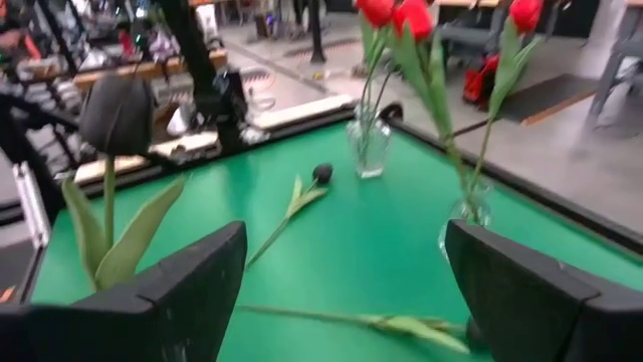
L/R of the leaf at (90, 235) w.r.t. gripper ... left
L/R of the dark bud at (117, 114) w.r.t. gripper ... left
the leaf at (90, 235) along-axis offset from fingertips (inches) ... 3
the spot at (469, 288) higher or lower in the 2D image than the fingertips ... lower
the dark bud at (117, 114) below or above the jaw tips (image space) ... above
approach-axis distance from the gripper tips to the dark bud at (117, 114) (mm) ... 74
